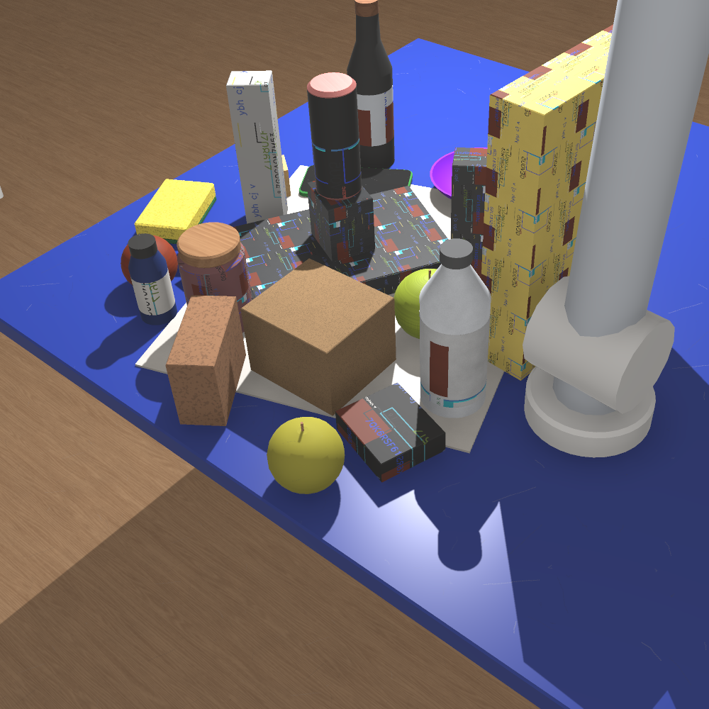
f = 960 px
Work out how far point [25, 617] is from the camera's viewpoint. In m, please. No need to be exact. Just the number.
1.7
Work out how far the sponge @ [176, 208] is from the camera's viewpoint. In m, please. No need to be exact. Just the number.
1.2
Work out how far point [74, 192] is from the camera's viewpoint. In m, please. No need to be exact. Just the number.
2.8
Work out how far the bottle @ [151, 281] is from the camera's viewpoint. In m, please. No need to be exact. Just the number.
1.1
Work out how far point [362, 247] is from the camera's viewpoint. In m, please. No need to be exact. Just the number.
1.1
